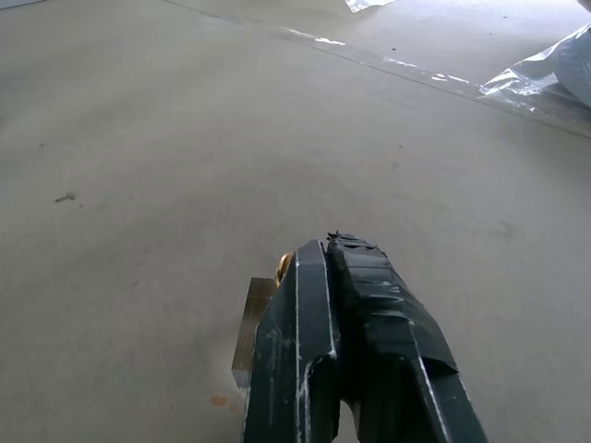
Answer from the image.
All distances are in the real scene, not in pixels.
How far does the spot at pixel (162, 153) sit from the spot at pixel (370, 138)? Roughly 0.109 meters.
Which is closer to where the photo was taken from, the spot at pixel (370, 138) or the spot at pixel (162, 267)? The spot at pixel (162, 267).
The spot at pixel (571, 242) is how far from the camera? Roughly 0.145 meters.
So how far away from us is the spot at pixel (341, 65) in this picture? Roughly 0.255 meters.
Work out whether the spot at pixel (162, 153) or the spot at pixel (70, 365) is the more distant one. The spot at pixel (162, 153).
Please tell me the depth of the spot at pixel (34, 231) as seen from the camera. Roughly 0.149 meters.
